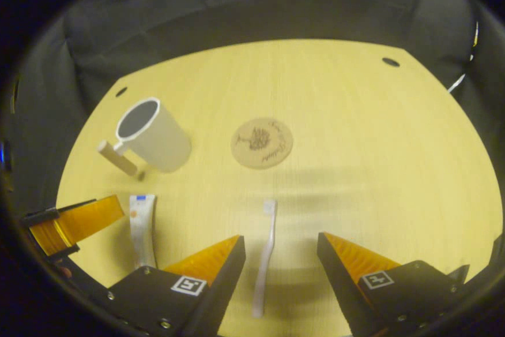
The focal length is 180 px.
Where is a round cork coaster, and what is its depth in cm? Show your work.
Position in the image: (263, 137)
Endpoints: (231, 143), (292, 143)
Apparent span = 292 − 231 = 61 px
Actual span ≈ 9.5 cm
Distance from the camera = focal length × actual span ÷ apparent span = 180 × 9.5 ÷ 61 = 28.0 cm
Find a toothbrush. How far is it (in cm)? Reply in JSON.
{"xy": [270, 203], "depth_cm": 23.1}
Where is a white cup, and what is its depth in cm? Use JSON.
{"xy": [150, 134], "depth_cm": 18.9}
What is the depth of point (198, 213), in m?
0.229
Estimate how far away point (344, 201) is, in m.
0.223
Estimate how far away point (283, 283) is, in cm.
17.2
